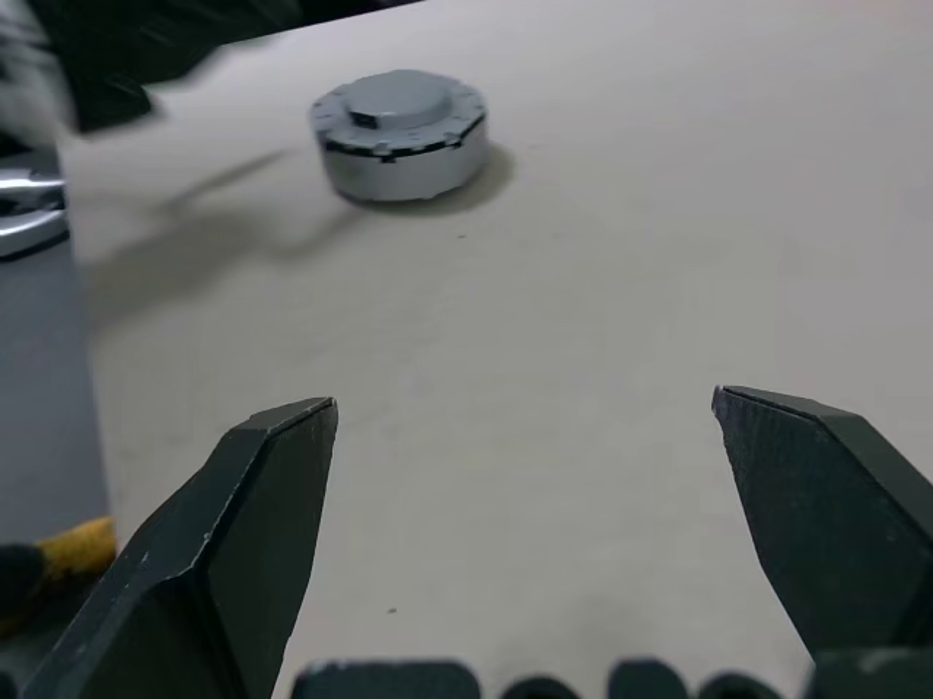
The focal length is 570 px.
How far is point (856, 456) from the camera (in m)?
0.070
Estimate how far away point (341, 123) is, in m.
0.276
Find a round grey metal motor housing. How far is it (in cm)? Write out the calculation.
Location: (400, 131)
Edge pixels: (318, 139), (485, 131)
Size in pixels = √((485 − 318)² + (139 − 131)²) = 167 px
Real size ≈ 8.2 cm
Distance from the camera = focal length × real size ÷ size in pixels = 570 × 8.2 ÷ 167 = 28.0 cm
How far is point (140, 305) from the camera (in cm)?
25.0
